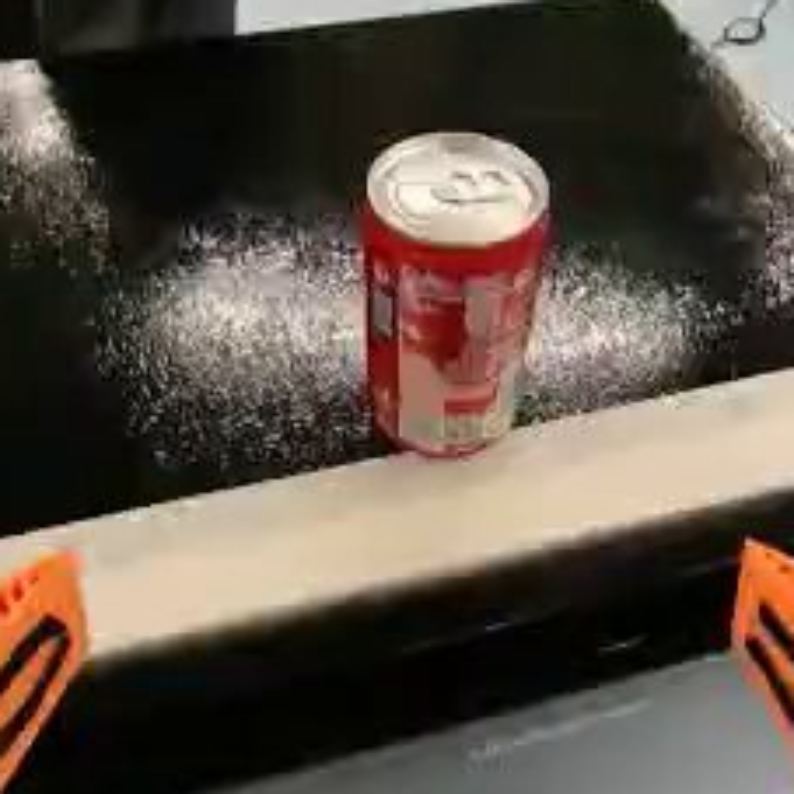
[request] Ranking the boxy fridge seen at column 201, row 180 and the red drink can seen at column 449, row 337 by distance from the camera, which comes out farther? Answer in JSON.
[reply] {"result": "boxy fridge"}
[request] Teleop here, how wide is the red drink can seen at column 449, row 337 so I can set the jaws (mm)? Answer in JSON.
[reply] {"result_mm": 54}
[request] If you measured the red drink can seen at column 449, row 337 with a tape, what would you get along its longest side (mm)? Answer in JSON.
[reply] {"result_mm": 112}
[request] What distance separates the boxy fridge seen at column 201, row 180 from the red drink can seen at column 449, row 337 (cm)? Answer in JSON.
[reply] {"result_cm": 22.4}
